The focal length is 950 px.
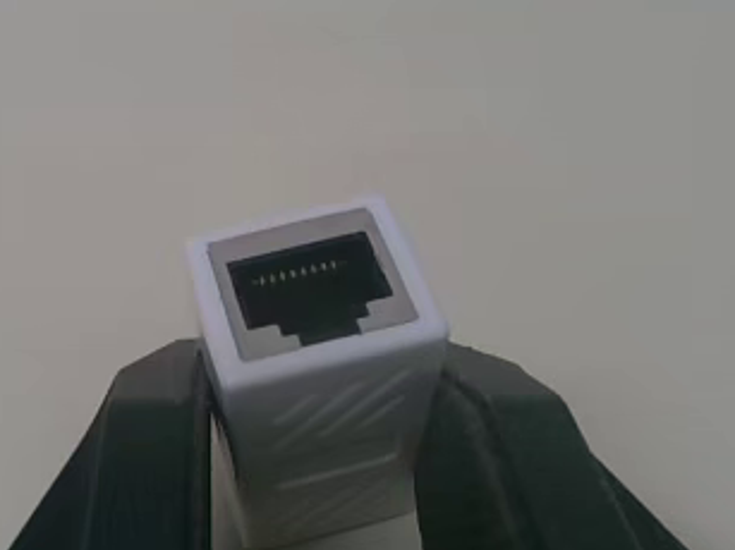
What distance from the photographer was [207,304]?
0.087m

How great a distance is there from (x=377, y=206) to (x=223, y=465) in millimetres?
33

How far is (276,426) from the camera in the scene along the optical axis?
9.0 centimetres

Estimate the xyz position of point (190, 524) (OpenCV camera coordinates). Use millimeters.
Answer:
(-12, 18, 65)

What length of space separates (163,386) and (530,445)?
3.1 centimetres

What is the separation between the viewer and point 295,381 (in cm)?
8.5

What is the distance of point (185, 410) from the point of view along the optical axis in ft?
0.252

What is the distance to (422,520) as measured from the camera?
9.4 cm

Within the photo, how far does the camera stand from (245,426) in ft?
0.290

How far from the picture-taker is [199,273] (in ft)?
0.294

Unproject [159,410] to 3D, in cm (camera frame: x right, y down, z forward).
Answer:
(-1.7, 1.1, 7.6)

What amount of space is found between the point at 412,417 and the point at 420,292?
1.4 centimetres

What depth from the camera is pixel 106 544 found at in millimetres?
63
